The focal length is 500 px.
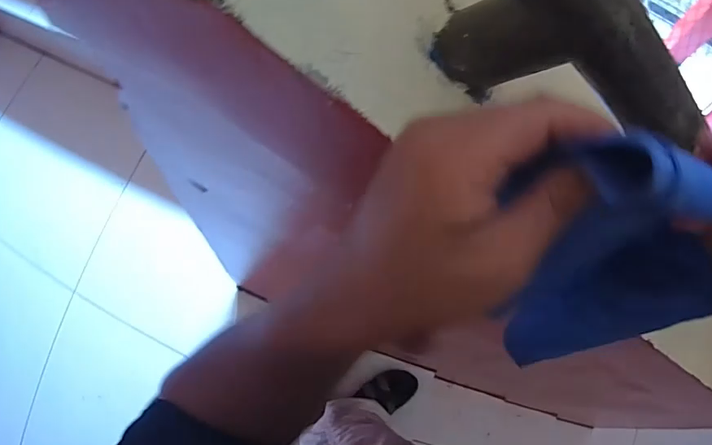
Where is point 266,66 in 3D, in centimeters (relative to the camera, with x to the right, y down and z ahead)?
(-5.0, -8.2, 26.0)

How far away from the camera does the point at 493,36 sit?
27.7 centimetres

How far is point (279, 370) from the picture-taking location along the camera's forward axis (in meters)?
0.255

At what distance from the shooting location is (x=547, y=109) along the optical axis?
0.163m

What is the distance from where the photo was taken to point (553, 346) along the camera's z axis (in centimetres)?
28.7

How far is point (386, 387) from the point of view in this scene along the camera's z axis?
1348 mm

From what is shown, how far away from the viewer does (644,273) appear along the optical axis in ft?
0.661

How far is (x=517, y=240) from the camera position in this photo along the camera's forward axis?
17.0 cm

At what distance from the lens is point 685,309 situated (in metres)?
0.202

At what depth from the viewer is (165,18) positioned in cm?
25.6
